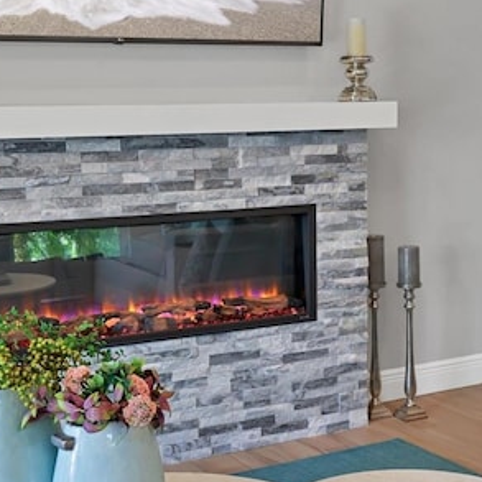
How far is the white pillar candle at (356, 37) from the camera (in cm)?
416.4
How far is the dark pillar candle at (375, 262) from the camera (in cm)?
437.1
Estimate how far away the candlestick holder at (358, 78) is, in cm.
421.3
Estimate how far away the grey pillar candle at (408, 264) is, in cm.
439.5
